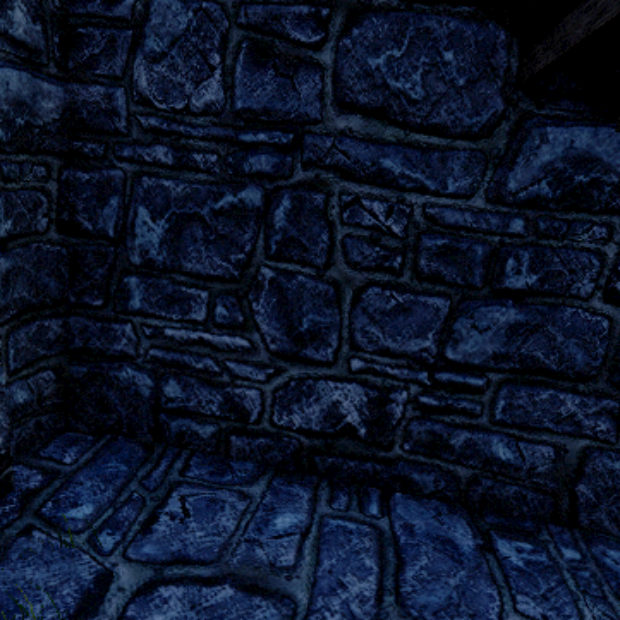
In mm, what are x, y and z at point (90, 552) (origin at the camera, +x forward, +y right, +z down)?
(3492, -1484, 1626)

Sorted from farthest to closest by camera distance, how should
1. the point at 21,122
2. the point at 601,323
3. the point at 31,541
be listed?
the point at 601,323
the point at 21,122
the point at 31,541

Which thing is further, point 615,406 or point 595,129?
point 615,406

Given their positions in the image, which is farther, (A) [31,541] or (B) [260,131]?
(B) [260,131]

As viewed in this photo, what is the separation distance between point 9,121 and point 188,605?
3.49 meters

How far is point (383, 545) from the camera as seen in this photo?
13.3 ft

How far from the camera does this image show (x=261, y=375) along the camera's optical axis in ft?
15.5

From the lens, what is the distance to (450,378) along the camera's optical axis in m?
4.53

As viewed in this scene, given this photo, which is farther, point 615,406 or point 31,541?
point 615,406

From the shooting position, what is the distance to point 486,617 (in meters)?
3.53

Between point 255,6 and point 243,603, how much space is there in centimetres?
410

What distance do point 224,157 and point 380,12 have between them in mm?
1494

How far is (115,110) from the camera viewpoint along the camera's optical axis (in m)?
4.38

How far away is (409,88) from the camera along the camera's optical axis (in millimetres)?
4097

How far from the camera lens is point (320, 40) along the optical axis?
13.4 feet

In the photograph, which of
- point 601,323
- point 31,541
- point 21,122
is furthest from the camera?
point 601,323

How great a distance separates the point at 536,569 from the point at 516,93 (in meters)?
3.38

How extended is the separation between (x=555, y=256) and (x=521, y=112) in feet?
3.45

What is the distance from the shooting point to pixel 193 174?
441 cm

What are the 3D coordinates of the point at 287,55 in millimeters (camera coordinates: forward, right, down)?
(4143, -188, -1868)

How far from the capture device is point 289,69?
13.6ft

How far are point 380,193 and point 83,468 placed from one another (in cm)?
330

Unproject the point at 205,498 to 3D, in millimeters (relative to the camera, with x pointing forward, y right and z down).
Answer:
(4277, -853, 1516)
